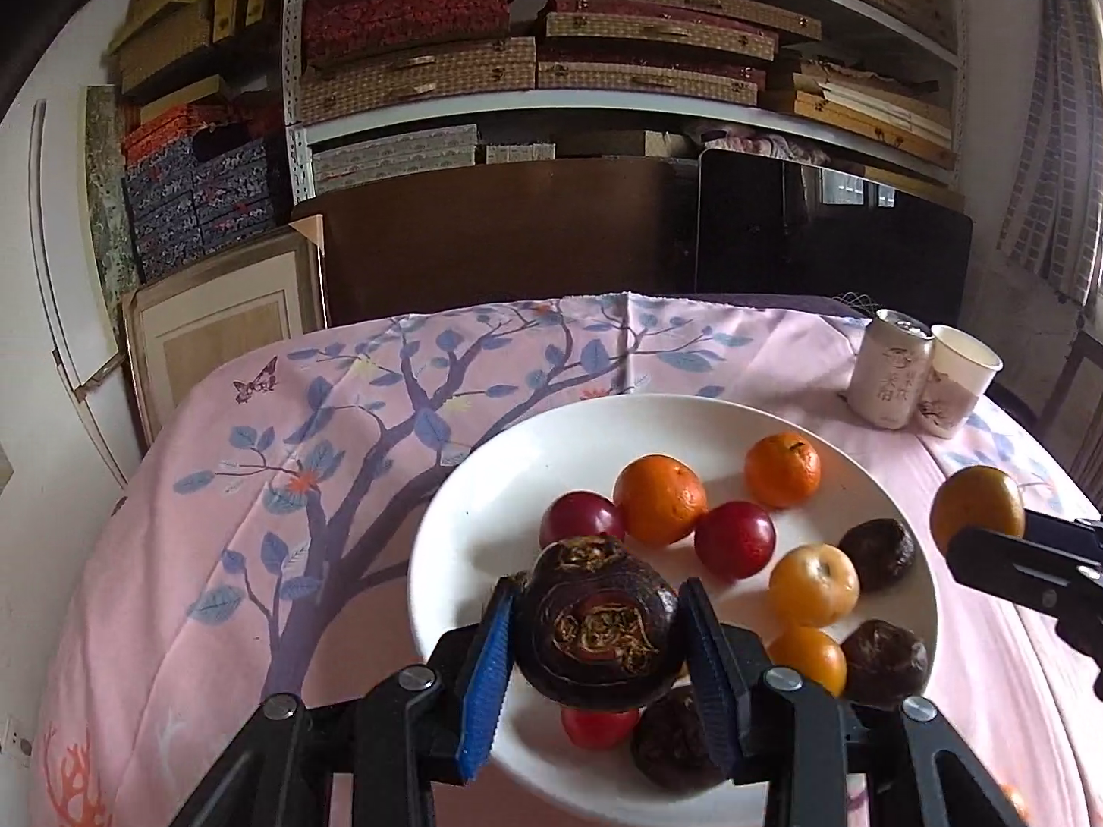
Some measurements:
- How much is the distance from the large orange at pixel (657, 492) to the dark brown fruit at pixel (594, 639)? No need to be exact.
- 13 centimetres
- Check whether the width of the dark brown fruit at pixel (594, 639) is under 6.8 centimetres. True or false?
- True
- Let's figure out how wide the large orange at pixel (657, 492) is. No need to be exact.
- 4 centimetres
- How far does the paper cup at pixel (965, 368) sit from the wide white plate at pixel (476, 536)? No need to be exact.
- 38 centimetres
